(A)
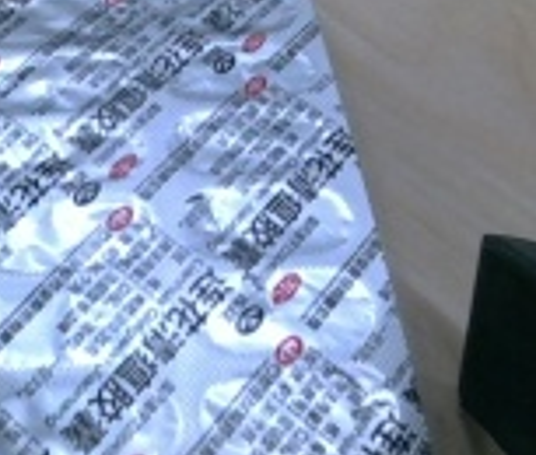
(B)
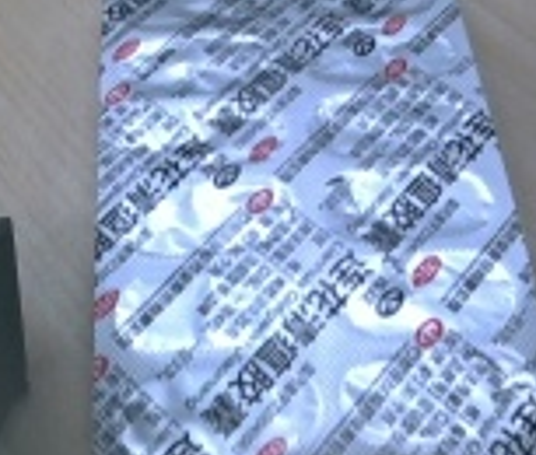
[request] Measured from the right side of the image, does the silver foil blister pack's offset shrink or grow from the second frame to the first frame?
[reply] Grow
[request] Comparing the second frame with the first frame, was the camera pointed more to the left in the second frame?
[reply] Yes
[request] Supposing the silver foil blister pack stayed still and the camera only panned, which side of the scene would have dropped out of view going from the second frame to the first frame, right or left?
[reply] Left
